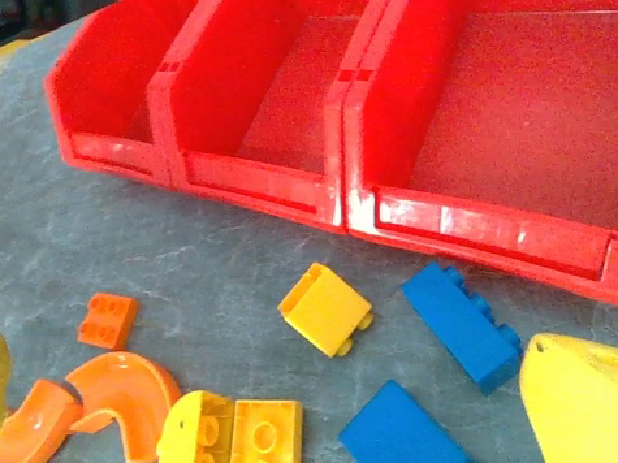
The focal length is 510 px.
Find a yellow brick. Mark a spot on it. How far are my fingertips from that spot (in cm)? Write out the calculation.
Where the fingertips would meet: at (267, 358), depth ≈ 9.3 cm
Yellow brick: at (322, 307), depth ≈ 23.9 cm
Ahead = object depth − fingertip depth = 23.9 − 9.3 = 14.6 cm
Right of the fingertips ≈ 2.6 cm
Down from the fingertips ≈ 3.1 cm
Straight-line distance = √(ahead² + right² + down²) = √(14.6² + 2.6² + 3.1²) = 15.2 cm
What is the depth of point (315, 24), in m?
0.38
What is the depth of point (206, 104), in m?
0.32
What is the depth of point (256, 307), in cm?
28.3
